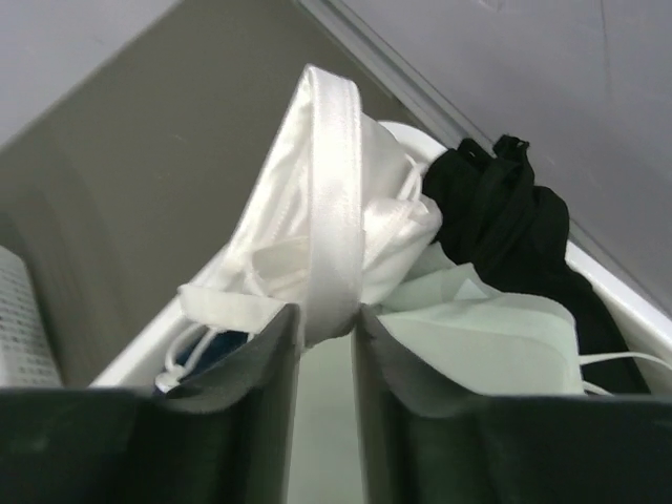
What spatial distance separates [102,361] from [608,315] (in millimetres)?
452

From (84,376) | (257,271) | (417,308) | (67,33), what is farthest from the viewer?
(67,33)

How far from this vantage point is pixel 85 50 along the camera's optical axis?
0.498m

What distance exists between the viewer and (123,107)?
0.499m

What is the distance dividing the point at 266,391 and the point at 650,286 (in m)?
0.419

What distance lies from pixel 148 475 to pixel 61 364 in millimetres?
499

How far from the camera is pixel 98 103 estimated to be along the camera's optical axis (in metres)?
0.509

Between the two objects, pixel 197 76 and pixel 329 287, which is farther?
pixel 197 76

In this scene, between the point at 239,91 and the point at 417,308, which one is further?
the point at 239,91

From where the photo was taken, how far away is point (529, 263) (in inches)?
8.15

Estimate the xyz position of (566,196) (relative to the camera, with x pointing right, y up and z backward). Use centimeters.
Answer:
(22.0, 5.6, -39.0)

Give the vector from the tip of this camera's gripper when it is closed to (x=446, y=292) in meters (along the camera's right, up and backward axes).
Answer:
(0.059, 0.002, -0.057)

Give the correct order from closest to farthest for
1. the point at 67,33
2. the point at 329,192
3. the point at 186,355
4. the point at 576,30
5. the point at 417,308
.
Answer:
the point at 329,192
the point at 417,308
the point at 186,355
the point at 576,30
the point at 67,33

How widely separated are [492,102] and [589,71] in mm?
119

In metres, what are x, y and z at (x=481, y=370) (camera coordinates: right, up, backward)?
(0.057, -0.045, -0.160)

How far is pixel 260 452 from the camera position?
0.070 meters

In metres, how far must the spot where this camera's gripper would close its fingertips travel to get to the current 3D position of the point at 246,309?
0.031

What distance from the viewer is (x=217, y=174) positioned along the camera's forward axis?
0.453 meters

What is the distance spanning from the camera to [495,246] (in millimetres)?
214

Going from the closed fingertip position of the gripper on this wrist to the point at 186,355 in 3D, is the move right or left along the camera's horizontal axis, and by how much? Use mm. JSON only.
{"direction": "left", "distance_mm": 81}

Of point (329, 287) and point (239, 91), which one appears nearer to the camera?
point (329, 287)

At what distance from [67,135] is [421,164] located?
478 mm

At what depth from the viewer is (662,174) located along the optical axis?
279mm

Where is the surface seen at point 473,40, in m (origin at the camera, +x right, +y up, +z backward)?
(0.119, 0.186, -0.353)

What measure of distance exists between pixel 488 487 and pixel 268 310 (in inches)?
4.78

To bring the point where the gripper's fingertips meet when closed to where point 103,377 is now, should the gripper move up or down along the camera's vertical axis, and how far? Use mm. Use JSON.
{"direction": "down", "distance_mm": 52}

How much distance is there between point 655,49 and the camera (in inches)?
8.89
